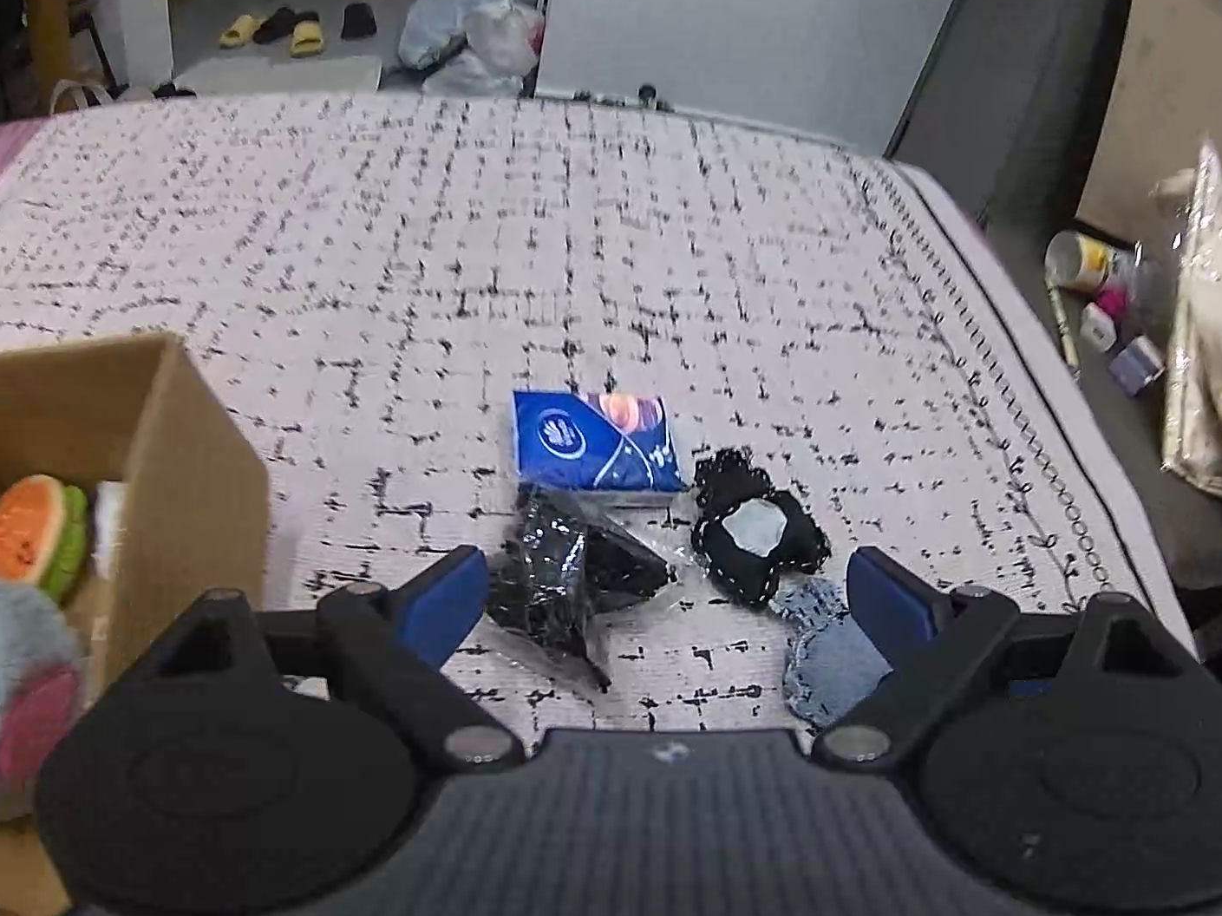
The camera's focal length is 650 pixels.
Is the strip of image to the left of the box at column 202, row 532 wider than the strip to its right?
no

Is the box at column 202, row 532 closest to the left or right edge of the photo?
left

